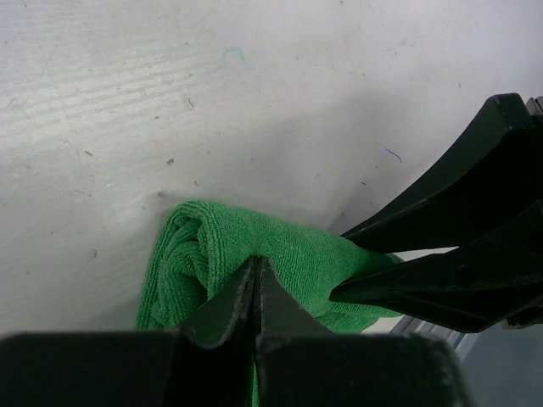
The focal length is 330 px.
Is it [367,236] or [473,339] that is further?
[473,339]

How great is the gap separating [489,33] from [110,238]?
43.2 centimetres

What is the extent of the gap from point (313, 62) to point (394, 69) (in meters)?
0.088

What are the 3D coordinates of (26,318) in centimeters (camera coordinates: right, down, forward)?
(-9.1, 4.1, 11.9)

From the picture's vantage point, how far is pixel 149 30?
14.2 cm

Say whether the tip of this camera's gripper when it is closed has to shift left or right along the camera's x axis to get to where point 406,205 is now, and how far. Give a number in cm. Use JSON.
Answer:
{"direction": "right", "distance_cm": 7.3}

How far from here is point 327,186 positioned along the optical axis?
214mm

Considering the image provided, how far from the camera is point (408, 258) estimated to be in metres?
0.273

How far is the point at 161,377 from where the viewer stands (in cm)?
3.1

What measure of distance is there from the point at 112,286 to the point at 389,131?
0.215 meters

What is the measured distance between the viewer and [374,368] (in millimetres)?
31

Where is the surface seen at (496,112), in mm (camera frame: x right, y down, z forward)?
(84, -36, 125)

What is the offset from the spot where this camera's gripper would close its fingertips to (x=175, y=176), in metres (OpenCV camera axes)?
(-0.039, -0.038, 0.004)

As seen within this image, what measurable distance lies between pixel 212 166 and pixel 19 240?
83 millimetres

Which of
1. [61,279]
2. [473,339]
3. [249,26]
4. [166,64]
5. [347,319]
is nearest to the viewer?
[61,279]

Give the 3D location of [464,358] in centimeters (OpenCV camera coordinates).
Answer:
(20.4, 16.5, 35.5)

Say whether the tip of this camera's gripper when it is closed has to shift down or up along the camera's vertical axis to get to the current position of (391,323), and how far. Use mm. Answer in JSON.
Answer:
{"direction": "down", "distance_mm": 72}

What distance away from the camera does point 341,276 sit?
0.172 metres

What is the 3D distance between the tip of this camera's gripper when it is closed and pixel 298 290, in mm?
23

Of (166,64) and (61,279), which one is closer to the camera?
(61,279)

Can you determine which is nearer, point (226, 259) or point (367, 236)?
point (226, 259)

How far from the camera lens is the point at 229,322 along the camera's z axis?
0.255 feet

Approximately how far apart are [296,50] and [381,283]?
13.9 centimetres

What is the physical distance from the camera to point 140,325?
0.465 ft

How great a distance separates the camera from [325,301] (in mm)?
174

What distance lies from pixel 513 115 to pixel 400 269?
0.257 feet

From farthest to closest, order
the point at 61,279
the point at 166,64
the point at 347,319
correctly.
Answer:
the point at 347,319, the point at 166,64, the point at 61,279
